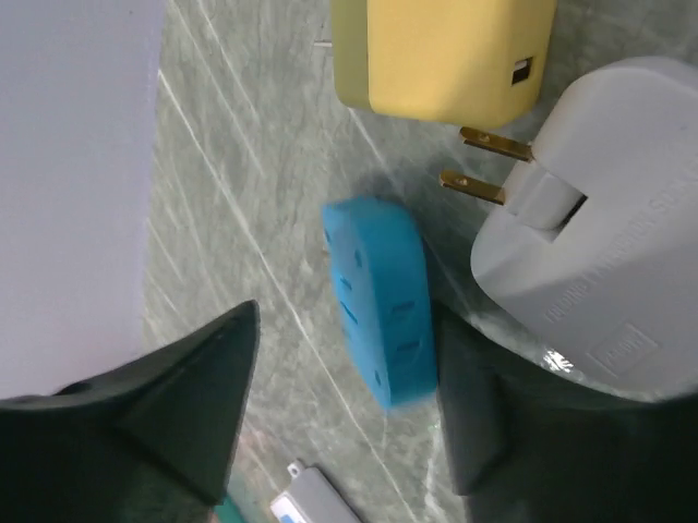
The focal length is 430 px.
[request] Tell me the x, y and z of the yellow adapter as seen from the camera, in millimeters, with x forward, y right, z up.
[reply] (86, 17, 41)
